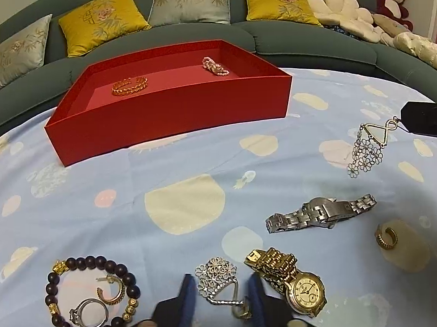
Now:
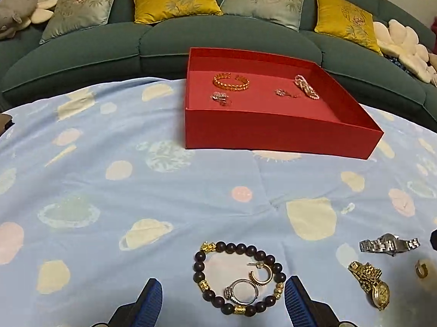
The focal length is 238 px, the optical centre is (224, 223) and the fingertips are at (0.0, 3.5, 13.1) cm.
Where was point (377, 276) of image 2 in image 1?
[289, 267]
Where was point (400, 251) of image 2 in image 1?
[343, 218]
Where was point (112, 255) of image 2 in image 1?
out of view
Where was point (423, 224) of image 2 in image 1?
[380, 175]
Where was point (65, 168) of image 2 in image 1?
out of view
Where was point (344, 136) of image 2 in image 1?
[242, 94]
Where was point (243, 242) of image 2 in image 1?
[92, 254]
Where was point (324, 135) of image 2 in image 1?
[214, 100]
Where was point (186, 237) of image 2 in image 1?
[40, 258]
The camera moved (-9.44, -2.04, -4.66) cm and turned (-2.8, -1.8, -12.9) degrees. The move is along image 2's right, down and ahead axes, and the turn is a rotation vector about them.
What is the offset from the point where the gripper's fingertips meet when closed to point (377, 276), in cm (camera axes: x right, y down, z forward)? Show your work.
Match in image 1: (289, 267)
Lens distortion: too large to triangulate
Depth by eye ≈ 16.6 cm
Right of the camera ≈ 12.9 cm
Down from the camera ≈ 4.5 cm
From the fingertips = (right, down, depth) − fingertips = (12.9, 4.5, 16.6) − (0.0, 3.5, 13.1) = (12.9, 1.0, 3.5) cm
Would closing now pinch that exact spot? no
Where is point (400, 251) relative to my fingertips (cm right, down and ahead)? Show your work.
Match in image 1: (343, 218)
Lens distortion: too large to triangulate
Depth by eye ≈ 19.3 cm
Right of the camera ≈ 18.1 cm
Down from the camera ≈ 2.9 cm
From the fingertips = (right, down, depth) − fingertips = (18.1, 2.9, 19.3) − (0.0, 3.5, 13.1) = (18.1, -0.6, 6.2) cm
Would closing now pinch that exact spot? no
